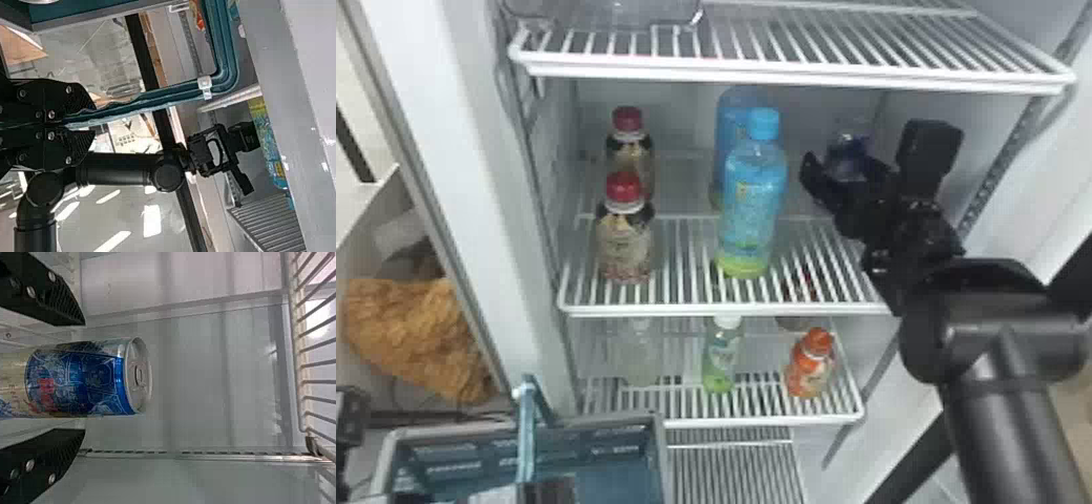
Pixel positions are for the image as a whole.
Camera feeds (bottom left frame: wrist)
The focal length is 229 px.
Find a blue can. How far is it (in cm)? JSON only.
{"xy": [85, 379], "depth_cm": 13.1}
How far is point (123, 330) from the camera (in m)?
0.317
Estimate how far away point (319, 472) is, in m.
0.202
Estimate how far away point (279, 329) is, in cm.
27.8
